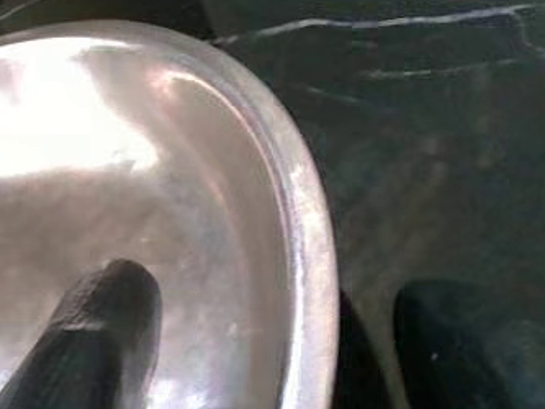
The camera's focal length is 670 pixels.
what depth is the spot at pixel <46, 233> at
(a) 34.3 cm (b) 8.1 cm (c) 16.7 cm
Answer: (c)
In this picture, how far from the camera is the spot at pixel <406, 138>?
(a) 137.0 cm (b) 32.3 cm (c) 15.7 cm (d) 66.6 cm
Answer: (c)
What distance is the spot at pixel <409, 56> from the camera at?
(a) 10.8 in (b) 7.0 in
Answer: (b)
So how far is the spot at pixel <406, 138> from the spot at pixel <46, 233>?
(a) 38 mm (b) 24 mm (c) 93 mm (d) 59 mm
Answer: (c)
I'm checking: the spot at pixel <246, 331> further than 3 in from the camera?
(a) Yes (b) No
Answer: (a)
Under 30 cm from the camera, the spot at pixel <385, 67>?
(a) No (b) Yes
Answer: (b)
